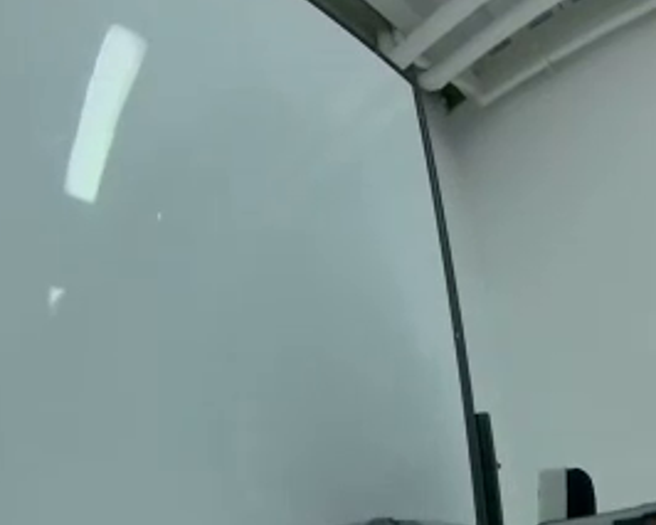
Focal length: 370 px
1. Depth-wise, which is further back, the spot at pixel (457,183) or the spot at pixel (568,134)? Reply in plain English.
Of the spot at pixel (457,183) and the spot at pixel (568,134), the more distant from the viewpoint is the spot at pixel (457,183).
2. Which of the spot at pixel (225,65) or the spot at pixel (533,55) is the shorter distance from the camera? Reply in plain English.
Between the spot at pixel (225,65) and the spot at pixel (533,55), the one that comes first in depth is the spot at pixel (225,65).
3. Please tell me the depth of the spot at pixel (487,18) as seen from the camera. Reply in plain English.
The image puts the spot at pixel (487,18) at a depth of 4.6 feet.
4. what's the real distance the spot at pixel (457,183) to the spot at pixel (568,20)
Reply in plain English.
Straight-line distance, the spot at pixel (457,183) to the spot at pixel (568,20): 3.3 feet.
